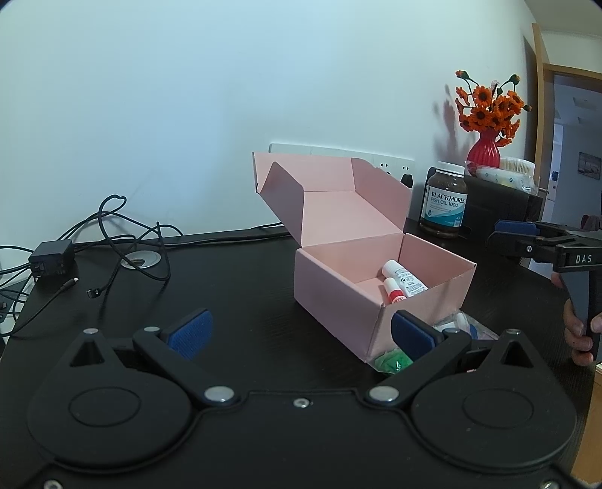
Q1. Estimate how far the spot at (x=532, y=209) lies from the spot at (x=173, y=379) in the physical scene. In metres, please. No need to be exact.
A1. Just about 0.72 metres.

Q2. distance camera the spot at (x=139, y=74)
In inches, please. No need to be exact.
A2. Close to 13 inches.

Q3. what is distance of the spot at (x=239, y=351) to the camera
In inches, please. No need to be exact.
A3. 8 inches.

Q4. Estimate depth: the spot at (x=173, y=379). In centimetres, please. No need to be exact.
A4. 6 centimetres from the camera.

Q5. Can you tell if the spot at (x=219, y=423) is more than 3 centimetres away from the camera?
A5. yes

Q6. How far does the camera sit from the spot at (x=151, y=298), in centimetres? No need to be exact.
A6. Maybe 27 centimetres.

